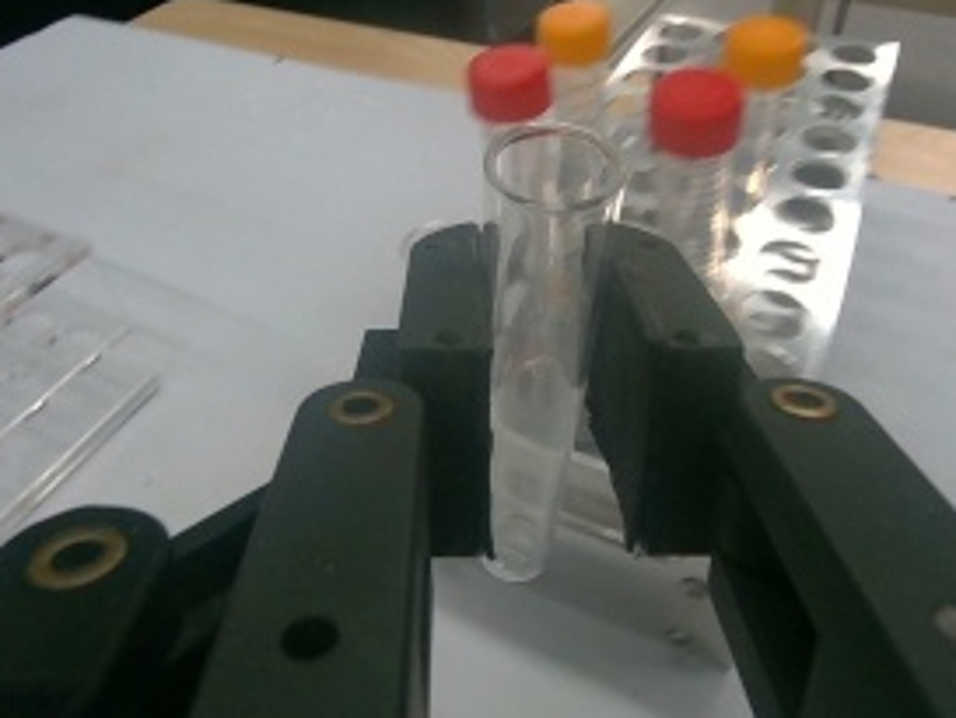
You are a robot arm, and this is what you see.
Width across the orange cap at pixel [572, 26], please. No need to be exact. Use a full sentence.
=> The orange cap at pixel [572, 26] has a width of 2 cm.
Depth estimate for the orange cap at pixel [572, 26], please. No need to be exact. Use a full sentence.
=> Along the camera's viewing axis, the orange cap at pixel [572, 26] is 21 cm out.
